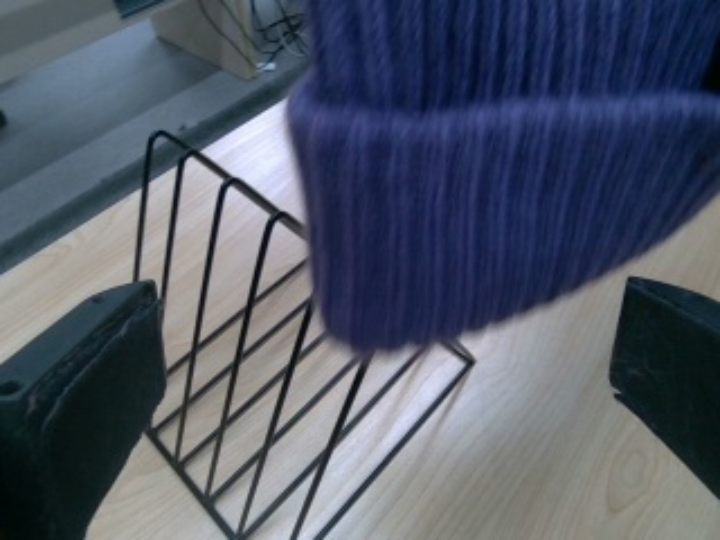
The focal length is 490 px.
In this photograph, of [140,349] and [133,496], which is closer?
[140,349]

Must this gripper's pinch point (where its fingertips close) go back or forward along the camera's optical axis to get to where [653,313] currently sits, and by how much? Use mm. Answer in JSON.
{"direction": "back", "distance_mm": 39}

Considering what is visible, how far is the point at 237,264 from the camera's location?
41.1 centimetres

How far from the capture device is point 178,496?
0.975 feet

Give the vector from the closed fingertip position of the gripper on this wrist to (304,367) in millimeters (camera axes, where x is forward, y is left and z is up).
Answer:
(237, 44, -63)

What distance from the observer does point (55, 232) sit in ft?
4.061

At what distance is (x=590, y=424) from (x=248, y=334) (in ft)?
0.800

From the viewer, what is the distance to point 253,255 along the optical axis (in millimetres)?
416

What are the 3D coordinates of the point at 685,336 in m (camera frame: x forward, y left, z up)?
(0.069, -0.045, -0.009)

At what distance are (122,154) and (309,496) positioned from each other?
1.438m

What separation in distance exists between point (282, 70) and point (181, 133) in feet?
1.441

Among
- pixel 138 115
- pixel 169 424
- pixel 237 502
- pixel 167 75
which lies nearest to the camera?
pixel 237 502

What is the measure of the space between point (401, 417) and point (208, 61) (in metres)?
1.771

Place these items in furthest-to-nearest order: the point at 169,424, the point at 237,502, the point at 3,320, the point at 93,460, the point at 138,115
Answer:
the point at 138,115 → the point at 3,320 → the point at 169,424 → the point at 237,502 → the point at 93,460

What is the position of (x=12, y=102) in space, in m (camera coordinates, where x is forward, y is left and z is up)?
(1.617, 1.203, 0.580)

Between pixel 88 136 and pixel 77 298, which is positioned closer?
pixel 77 298

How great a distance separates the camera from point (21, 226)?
1.253 metres

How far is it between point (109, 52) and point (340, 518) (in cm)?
204.5

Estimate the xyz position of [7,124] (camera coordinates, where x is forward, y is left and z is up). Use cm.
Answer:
(153.2, 115.5, 47.6)

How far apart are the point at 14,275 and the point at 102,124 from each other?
132.4 centimetres

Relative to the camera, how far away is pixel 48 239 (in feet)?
4.014

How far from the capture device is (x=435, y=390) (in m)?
0.339

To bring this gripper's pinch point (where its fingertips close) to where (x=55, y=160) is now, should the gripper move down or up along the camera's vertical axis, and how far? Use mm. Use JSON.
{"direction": "up", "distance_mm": 336}

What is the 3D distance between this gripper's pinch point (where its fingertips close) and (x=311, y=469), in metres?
0.226

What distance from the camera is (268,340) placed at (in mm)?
363

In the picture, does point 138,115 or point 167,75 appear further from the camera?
point 167,75

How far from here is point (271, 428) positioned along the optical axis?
262 millimetres
